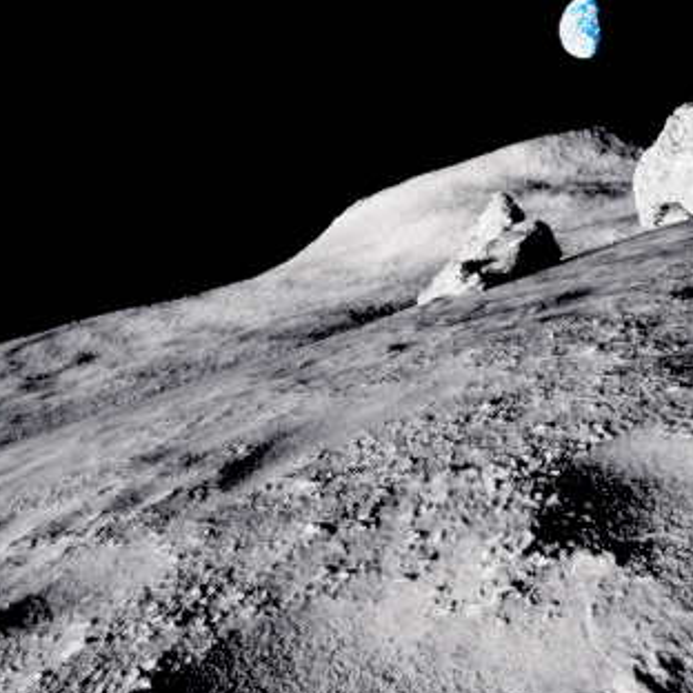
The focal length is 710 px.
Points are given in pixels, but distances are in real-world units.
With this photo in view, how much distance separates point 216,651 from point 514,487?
92 cm

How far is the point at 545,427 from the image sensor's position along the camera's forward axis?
2.64m

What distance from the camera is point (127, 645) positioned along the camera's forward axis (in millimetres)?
2173

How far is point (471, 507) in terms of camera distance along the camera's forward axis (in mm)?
2180

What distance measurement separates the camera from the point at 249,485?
11.2 ft

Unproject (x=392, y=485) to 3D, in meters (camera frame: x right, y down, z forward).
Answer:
(0.19, 0.50, 2.68)

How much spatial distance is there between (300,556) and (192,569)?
0.45 metres

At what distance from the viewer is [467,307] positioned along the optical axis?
1136 centimetres

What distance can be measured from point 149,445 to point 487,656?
17.7 feet

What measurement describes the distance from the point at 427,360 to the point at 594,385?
2691 mm

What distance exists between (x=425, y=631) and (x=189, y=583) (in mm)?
1075

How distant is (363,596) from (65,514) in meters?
3.06

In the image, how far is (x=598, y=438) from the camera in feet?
7.58

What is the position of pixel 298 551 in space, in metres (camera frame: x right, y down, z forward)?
(-0.12, 0.63, 2.38)

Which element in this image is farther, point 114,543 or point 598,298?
point 598,298

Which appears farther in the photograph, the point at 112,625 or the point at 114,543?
the point at 114,543

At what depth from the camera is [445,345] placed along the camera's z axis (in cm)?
629

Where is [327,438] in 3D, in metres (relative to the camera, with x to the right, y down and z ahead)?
(-0.06, 0.46, 3.81)

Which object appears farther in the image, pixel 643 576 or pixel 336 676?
pixel 336 676

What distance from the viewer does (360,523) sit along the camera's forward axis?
2.43 m

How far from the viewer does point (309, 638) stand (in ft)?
5.92

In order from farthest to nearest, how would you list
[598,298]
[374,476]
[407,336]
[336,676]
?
[407,336]
[598,298]
[374,476]
[336,676]

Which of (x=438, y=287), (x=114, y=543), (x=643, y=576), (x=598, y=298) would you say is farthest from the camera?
(x=438, y=287)
